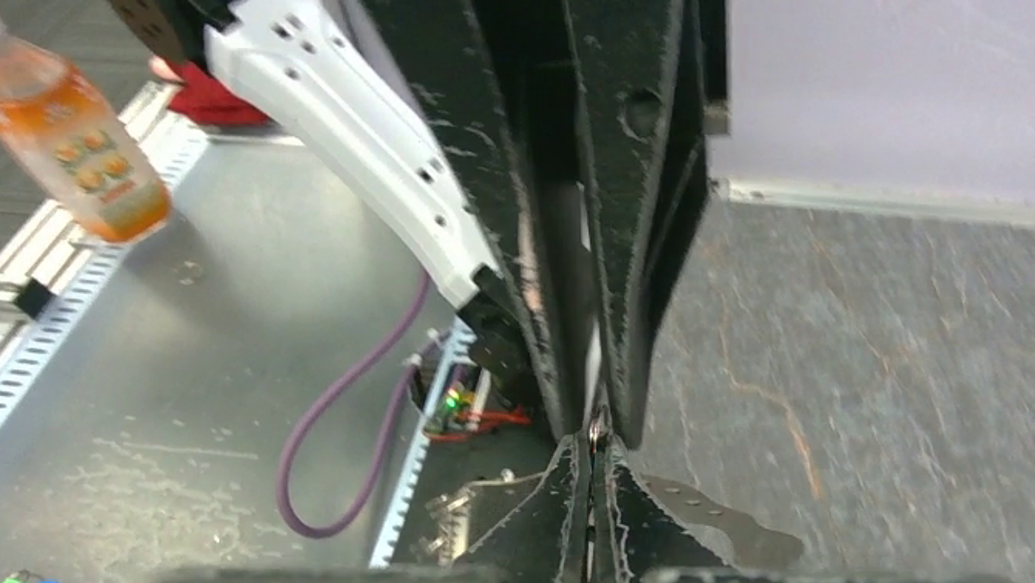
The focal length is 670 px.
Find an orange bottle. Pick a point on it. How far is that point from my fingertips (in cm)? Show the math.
Where the fingertips would meet: pixel (593, 448), depth ≈ 15.0 cm
Orange bottle: pixel (57, 130), depth ≈ 52.6 cm
Ahead = object depth − fingertip depth = 52.6 − 15.0 = 37.6 cm
Right of the fingertips ≈ -43.0 cm
Down from the fingertips ≈ -20.9 cm
Straight-line distance = √(ahead² + right² + down²) = √(37.6² + (-43.0)² + (-20.9)²) = 60.8 cm
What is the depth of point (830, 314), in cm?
55.3
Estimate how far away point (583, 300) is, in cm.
17.2
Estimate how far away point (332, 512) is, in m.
0.475
